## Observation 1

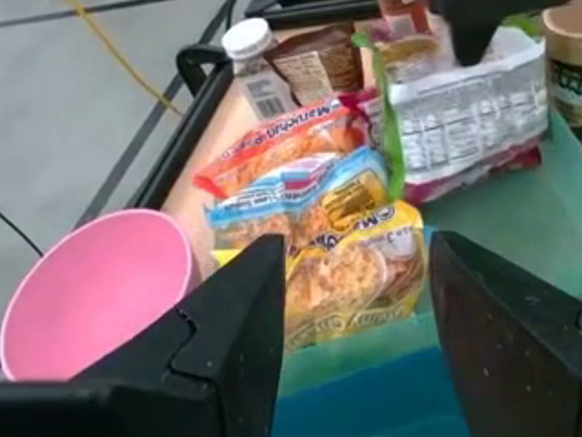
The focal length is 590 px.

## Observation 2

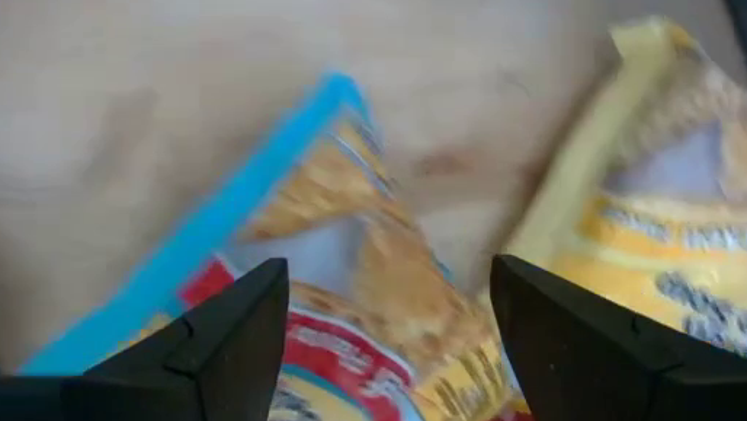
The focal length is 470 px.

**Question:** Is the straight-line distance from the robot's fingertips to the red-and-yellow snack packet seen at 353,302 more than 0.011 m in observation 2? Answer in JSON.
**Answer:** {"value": true}

